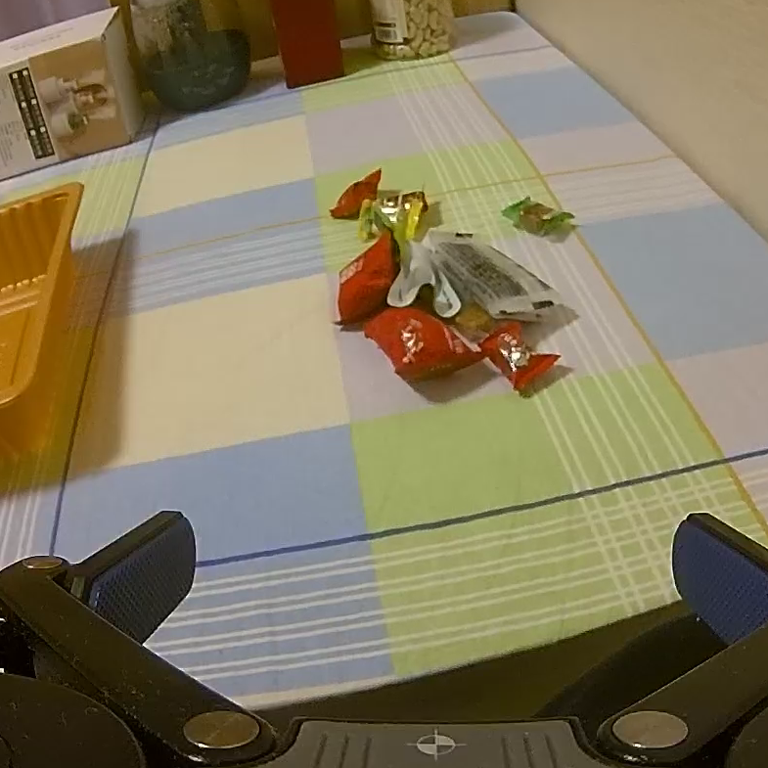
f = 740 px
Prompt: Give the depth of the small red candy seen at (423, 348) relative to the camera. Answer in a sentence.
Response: It's about 39.0 centimetres away.

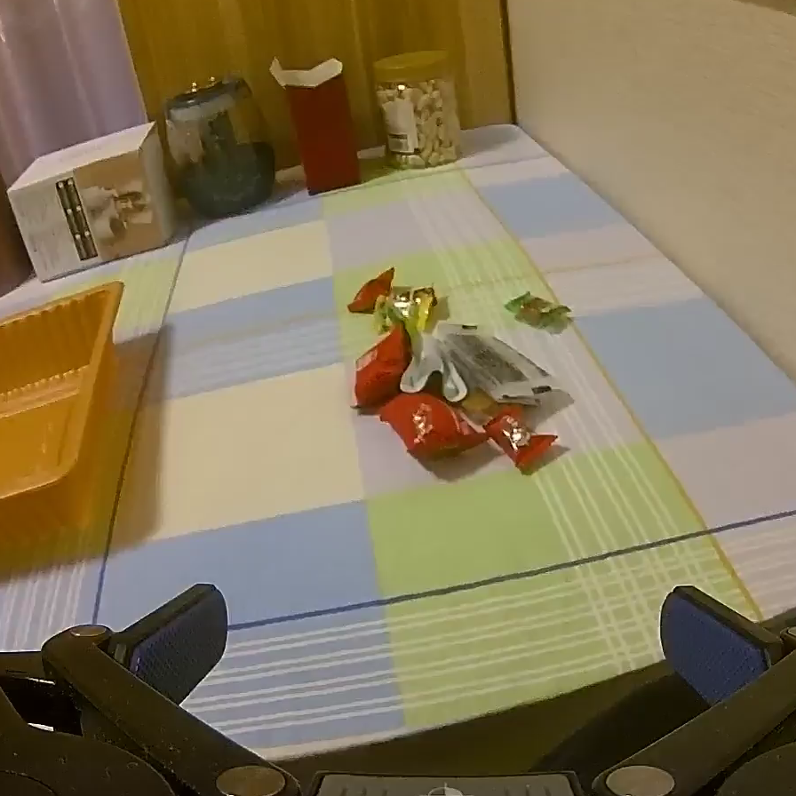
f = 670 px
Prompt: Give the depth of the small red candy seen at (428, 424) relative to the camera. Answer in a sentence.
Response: It's about 39.0 centimetres away.

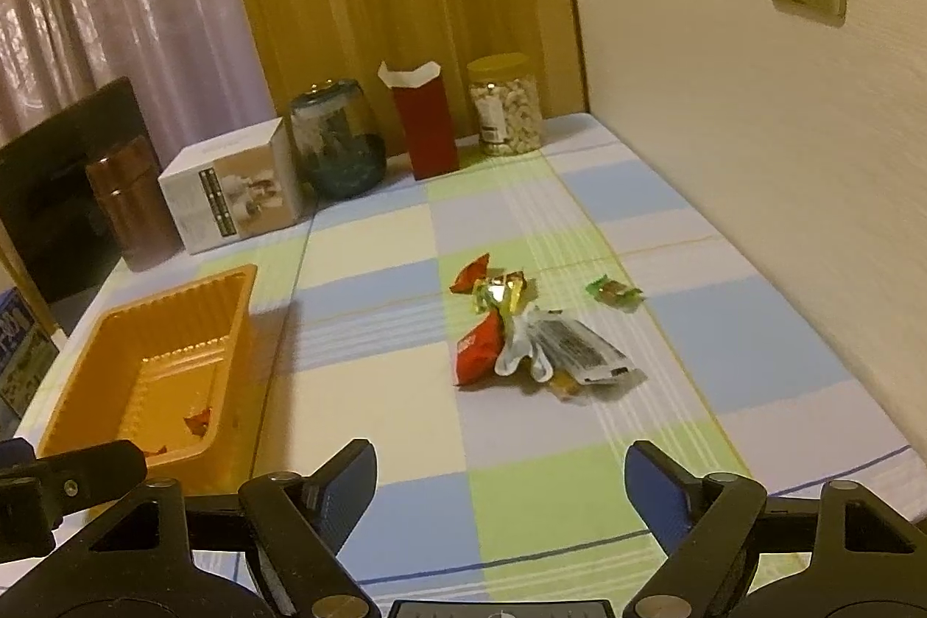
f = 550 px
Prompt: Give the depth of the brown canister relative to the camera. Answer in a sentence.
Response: It's about 67.4 centimetres away.

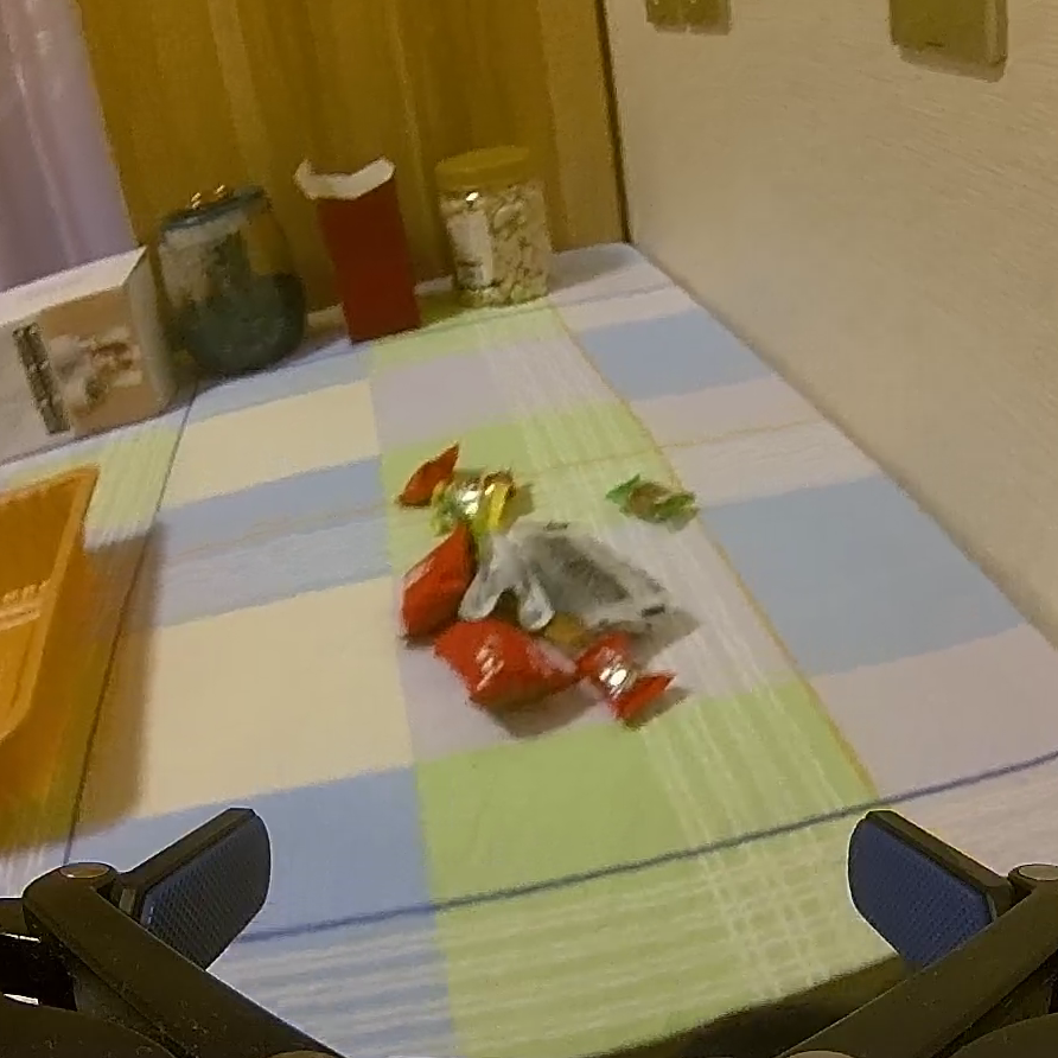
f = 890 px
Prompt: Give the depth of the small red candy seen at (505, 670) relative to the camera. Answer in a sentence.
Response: It's about 37.9 centimetres away.

